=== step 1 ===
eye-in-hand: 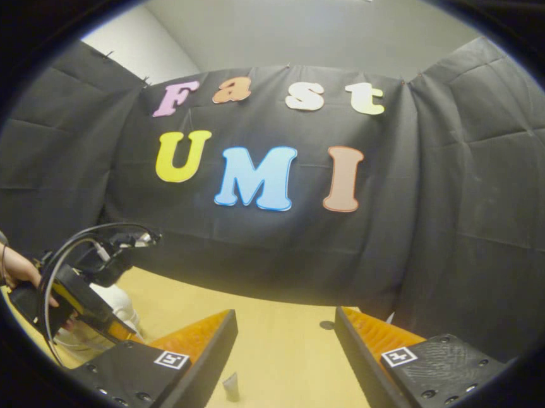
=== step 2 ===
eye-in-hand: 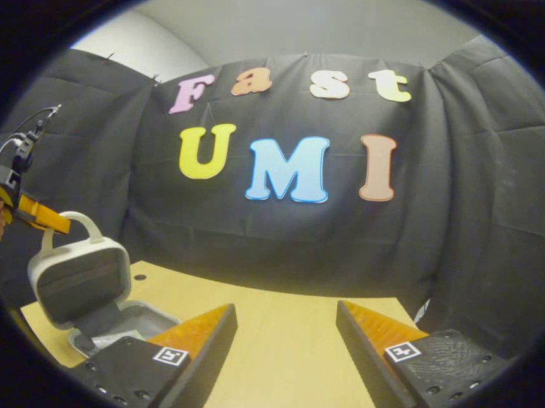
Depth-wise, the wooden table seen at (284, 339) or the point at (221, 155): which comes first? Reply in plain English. Closer: the wooden table seen at (284, 339)
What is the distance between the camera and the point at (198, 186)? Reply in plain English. The point at (198, 186) sits about 85.8 cm away.
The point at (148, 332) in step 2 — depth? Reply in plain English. The point at (148, 332) in step 2 sits about 33.0 cm away.
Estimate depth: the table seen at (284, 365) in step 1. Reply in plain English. 29.6 cm from the camera.
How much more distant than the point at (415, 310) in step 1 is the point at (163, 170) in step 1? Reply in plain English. Close to 38.6 cm.
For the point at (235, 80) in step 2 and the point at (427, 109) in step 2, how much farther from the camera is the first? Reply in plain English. About 25.5 cm further away.
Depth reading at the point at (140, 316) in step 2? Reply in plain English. It's about 35.6 cm away.
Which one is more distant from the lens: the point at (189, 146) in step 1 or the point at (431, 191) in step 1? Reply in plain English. The point at (189, 146) in step 1 is deeper.
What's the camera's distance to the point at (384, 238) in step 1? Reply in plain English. The point at (384, 238) in step 1 sits about 67.5 cm away.
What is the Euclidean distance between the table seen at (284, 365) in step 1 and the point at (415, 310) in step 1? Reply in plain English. Estimated: 52.0 cm.
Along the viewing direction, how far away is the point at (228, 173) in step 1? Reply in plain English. Around 81.4 cm.
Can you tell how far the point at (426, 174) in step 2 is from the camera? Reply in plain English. Estimated at 59.8 cm.
